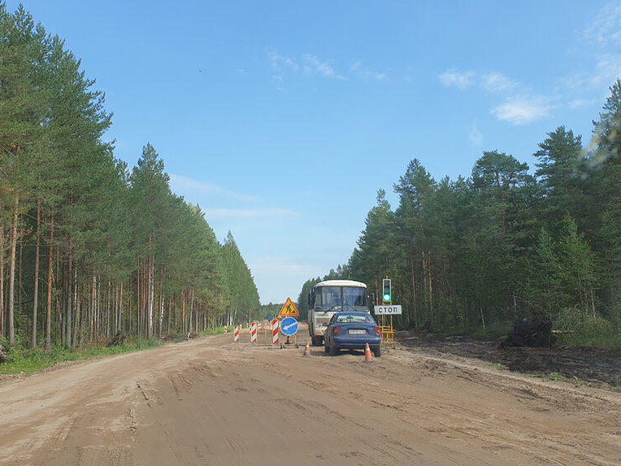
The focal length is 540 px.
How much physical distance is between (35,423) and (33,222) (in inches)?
1084

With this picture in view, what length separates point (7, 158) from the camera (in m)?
22.5

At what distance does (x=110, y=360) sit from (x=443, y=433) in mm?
19644

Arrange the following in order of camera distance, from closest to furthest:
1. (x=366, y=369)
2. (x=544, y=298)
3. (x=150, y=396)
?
1. (x=150, y=396)
2. (x=366, y=369)
3. (x=544, y=298)

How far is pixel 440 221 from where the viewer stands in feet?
181

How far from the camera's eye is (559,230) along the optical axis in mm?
45363

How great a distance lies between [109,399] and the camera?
11.0 m

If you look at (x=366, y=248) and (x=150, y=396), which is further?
(x=366, y=248)

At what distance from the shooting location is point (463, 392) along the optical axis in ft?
39.1

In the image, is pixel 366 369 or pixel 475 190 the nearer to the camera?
pixel 366 369

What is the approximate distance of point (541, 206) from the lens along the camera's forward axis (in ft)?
156

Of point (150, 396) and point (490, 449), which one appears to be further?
point (150, 396)

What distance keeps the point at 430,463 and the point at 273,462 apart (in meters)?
1.68

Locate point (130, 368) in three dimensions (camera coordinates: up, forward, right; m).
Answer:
(-4.76, 18.64, -6.35)

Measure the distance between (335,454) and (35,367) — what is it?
19.3m

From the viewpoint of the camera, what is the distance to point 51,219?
98.4 ft

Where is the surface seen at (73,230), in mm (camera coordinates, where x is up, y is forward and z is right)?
(116, 29454, -13345)

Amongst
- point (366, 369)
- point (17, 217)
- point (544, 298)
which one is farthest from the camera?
point (544, 298)

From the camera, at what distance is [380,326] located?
86.3 ft

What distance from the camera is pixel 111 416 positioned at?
29.4 ft

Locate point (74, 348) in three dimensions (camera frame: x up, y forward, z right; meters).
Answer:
(-7.30, 33.29, -15.00)

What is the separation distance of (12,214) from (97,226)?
27.1 feet

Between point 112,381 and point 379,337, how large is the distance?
1118 centimetres
